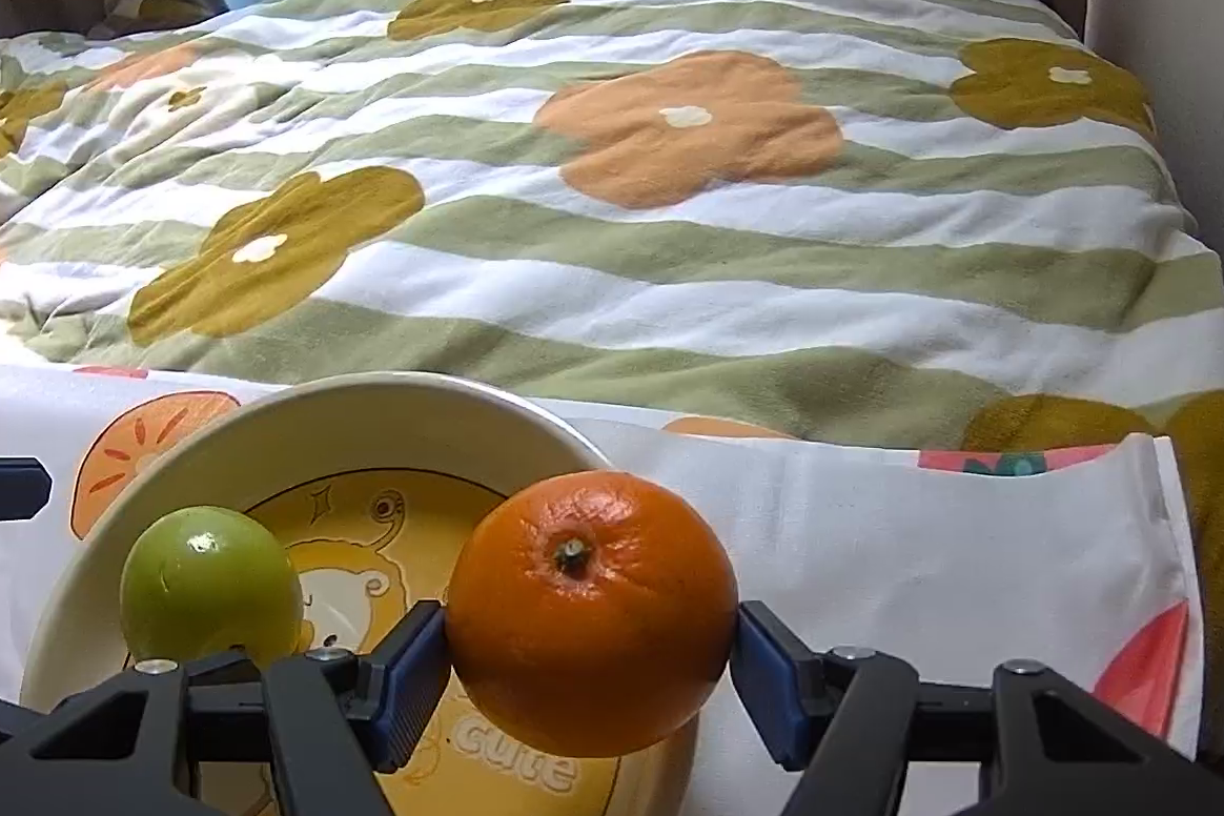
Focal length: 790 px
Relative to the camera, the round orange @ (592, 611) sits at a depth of 12 centimeters.
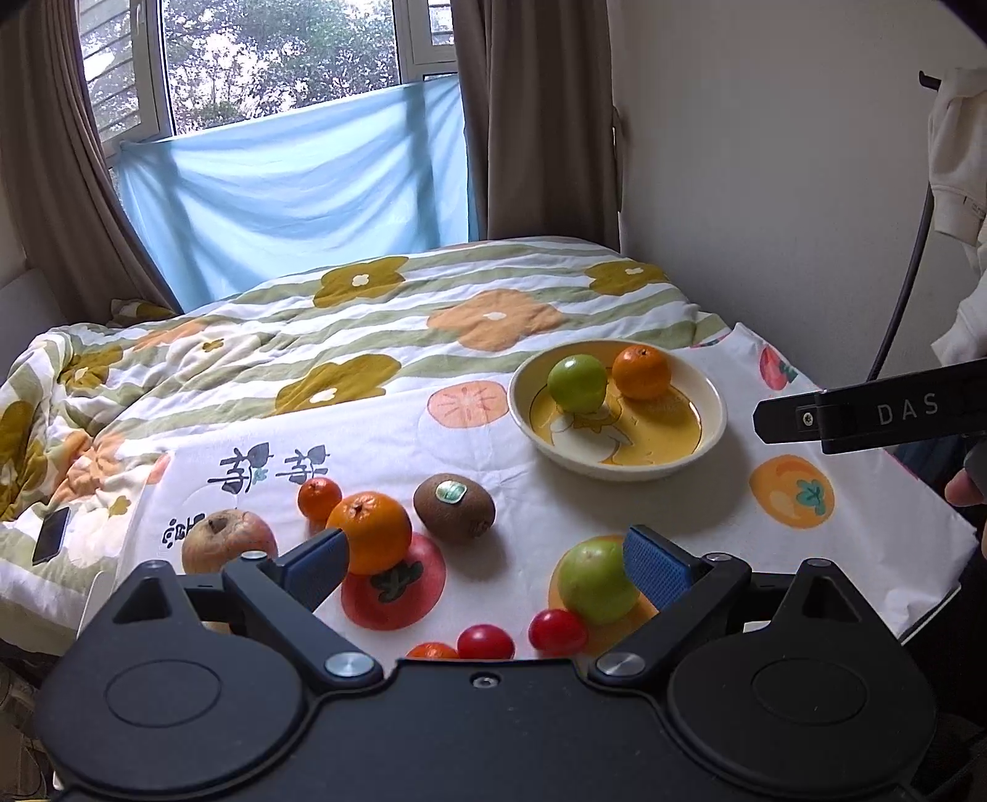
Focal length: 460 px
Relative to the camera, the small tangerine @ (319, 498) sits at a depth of 34 centimeters.
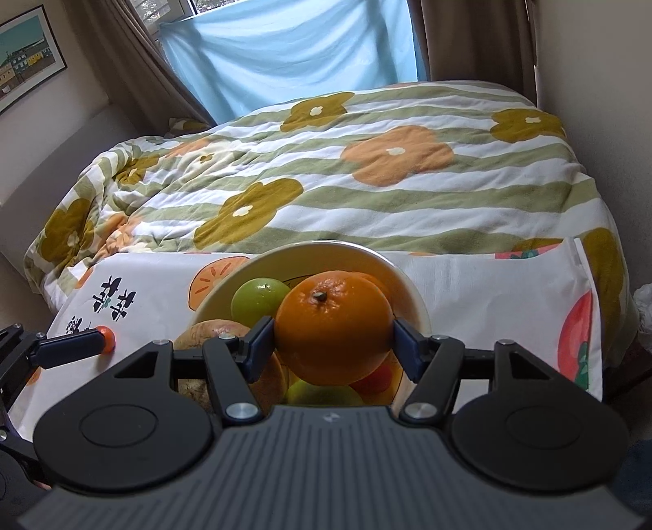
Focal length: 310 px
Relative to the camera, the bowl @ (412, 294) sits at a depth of 21 centimeters.
